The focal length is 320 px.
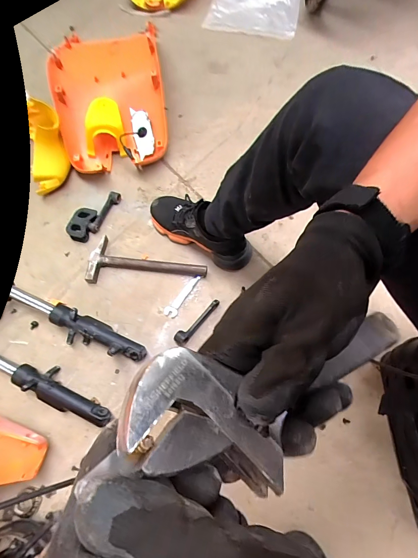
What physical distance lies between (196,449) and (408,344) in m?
0.55

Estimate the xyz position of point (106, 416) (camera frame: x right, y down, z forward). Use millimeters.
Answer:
(-194, 259, 601)

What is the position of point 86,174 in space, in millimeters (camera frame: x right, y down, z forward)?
(-347, -294, 899)

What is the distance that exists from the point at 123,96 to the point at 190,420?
41.75 inches

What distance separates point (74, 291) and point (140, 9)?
126.2 cm

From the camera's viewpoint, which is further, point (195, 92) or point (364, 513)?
point (195, 92)

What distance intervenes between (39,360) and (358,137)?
0.71 metres

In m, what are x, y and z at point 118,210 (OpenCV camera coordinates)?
(-0.242, -0.185, 0.856)

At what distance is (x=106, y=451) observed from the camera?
0.13 m

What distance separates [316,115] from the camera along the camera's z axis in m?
0.31

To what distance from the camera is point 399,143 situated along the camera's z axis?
23.6cm

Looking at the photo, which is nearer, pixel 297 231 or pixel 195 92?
pixel 297 231

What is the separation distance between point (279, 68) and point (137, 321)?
90.9 cm

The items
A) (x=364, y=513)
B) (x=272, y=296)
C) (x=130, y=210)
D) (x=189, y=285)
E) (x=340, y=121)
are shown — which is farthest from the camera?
(x=130, y=210)

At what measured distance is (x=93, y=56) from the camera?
3.089 ft

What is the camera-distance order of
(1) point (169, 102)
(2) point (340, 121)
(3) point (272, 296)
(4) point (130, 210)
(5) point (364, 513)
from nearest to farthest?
(3) point (272, 296), (2) point (340, 121), (5) point (364, 513), (4) point (130, 210), (1) point (169, 102)

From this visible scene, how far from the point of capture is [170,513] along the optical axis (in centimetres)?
10.1

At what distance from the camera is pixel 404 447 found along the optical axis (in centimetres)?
52.8

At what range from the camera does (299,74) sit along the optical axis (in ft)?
3.36

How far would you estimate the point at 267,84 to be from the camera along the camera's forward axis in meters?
1.03

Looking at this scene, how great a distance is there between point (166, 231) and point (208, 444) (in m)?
0.68

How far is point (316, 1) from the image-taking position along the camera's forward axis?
110.4 centimetres

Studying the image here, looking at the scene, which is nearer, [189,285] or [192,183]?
[189,285]
